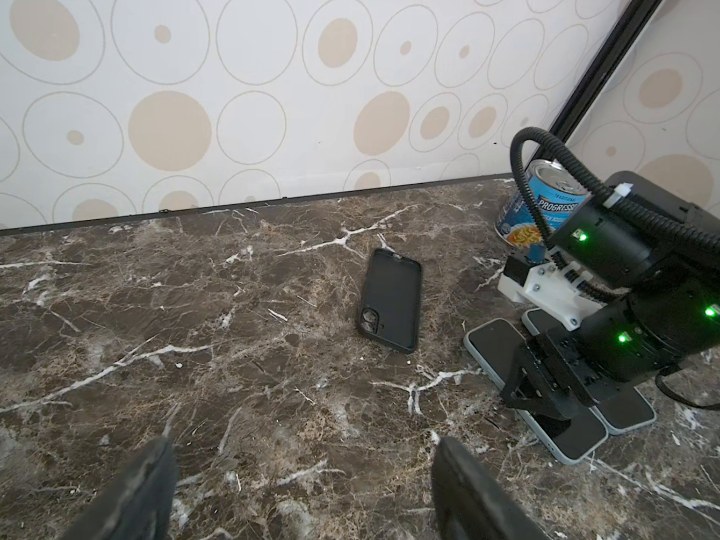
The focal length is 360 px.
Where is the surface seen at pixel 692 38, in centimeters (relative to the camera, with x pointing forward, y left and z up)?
(64.6, -51.2, 34.2)

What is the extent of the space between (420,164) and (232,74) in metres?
0.393

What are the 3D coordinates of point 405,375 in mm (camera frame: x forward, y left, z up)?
(414, -45, -107)

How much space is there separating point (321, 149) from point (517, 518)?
21.90 inches

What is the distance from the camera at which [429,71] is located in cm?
57.7

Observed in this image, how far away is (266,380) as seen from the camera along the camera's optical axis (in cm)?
36.0

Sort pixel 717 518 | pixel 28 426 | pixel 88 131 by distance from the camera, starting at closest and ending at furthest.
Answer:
pixel 28 426 → pixel 88 131 → pixel 717 518

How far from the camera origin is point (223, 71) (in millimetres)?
420

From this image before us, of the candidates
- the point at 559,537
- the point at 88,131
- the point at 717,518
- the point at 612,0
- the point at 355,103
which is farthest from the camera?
the point at 612,0

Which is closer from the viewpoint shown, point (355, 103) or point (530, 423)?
point (530, 423)

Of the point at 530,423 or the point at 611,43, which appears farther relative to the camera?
the point at 611,43

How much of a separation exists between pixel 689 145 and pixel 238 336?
766mm

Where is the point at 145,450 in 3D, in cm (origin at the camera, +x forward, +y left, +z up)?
(8.0, 5.1, -4.0)

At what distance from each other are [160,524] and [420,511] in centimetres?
29.9

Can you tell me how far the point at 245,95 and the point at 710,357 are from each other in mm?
706

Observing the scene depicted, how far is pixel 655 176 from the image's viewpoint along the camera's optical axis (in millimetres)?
719

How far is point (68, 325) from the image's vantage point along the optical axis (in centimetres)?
32.9

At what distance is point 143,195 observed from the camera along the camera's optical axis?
0.467 metres

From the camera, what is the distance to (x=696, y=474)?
442 millimetres

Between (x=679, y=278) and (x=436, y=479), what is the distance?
0.932 ft

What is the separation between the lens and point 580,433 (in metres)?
0.420

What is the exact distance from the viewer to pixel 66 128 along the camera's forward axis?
36.8cm

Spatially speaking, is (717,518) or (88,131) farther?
(717,518)
